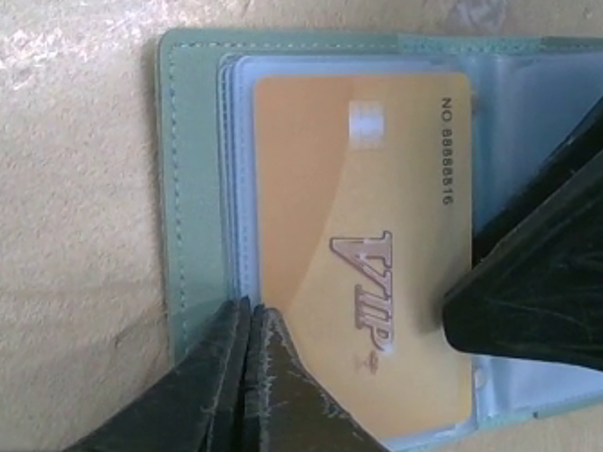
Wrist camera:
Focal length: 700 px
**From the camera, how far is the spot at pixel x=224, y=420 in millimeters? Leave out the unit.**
87

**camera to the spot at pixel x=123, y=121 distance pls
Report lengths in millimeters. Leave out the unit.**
142

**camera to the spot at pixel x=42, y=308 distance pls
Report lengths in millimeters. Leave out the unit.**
138

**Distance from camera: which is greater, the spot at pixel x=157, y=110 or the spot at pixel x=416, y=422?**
spot at pixel x=416, y=422

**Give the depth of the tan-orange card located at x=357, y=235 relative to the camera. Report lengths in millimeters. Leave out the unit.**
156

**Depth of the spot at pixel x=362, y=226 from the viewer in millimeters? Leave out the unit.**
156

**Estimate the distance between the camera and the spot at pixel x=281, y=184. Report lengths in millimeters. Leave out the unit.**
148

